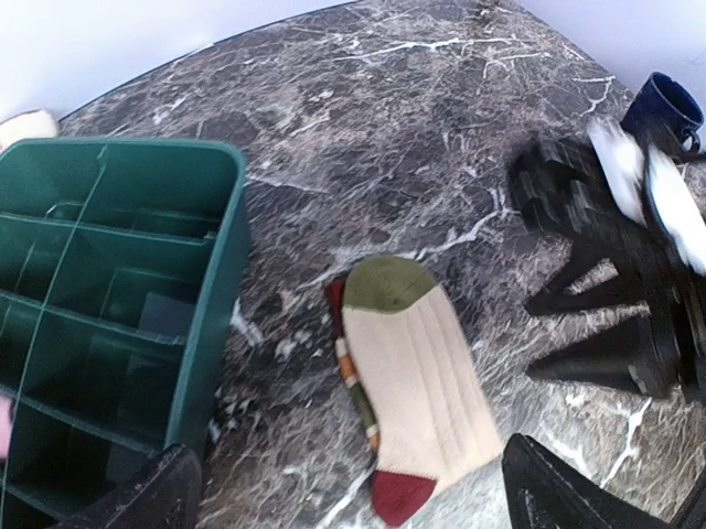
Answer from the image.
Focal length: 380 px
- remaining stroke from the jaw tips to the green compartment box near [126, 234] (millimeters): 135
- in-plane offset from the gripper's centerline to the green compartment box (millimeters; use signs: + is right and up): -138, 20
